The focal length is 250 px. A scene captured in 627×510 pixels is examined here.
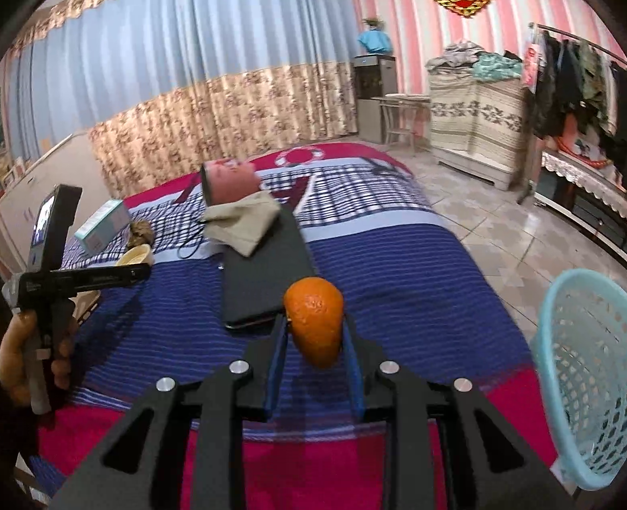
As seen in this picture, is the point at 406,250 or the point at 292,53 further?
the point at 292,53

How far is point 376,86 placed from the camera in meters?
2.088

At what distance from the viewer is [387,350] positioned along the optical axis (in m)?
0.145

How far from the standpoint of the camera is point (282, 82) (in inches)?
81.13

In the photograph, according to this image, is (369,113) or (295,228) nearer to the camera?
(295,228)

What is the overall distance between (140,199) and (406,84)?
270.4 cm

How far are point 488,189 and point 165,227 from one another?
6.184 feet

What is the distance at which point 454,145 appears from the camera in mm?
1539

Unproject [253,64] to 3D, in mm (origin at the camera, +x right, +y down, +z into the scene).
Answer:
(-577, -1836, 1817)

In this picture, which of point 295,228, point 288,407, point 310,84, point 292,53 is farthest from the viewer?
point 310,84

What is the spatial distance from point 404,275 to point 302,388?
118mm

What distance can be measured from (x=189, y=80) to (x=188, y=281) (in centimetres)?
232.1

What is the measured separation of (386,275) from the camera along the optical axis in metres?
0.194

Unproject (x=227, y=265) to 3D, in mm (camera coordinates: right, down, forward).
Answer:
(-77, 9, 213)

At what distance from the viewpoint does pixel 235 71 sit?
177.3cm

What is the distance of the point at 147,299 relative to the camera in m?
0.210

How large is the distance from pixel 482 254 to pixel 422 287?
0.987m

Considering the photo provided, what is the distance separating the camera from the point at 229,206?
0.799ft

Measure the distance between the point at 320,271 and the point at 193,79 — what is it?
2.372 meters

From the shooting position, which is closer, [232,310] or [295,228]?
[232,310]

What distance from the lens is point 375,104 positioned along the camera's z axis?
7.200 feet

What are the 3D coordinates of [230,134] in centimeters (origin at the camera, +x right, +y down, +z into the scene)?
(-81.1, -117.1, 211.4)

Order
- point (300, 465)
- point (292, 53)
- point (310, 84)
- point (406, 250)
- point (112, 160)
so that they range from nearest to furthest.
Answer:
point (300, 465) < point (406, 250) < point (112, 160) < point (292, 53) < point (310, 84)
